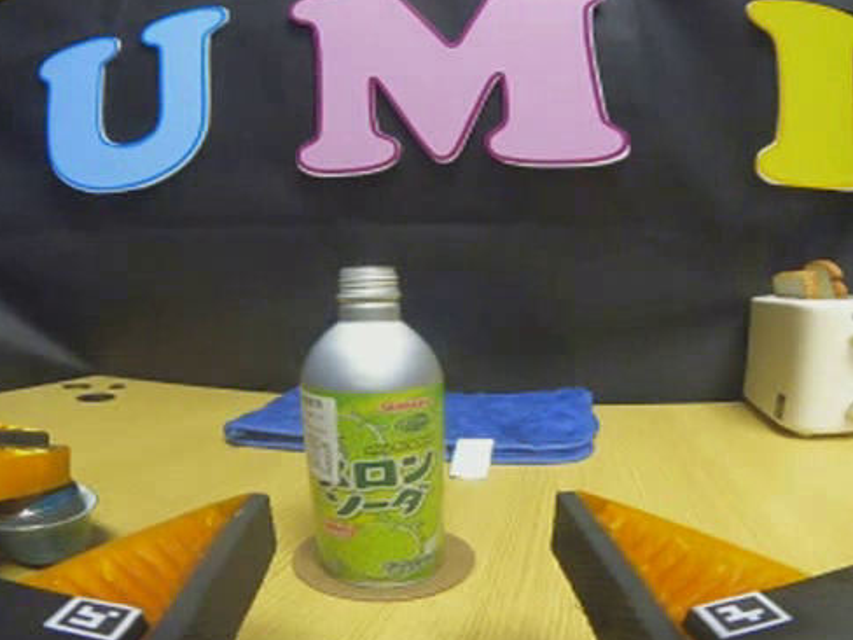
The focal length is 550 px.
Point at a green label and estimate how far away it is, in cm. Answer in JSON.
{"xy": [373, 460], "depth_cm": 23.2}
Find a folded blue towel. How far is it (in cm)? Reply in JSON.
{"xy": [521, 422], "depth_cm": 49.1}
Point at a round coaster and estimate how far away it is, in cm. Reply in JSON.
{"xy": [317, 577], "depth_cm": 26.3}
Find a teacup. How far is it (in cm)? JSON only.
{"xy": [41, 525], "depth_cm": 21.5}
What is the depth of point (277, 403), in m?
0.60
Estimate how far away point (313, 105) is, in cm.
59.5
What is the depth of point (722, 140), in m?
0.51
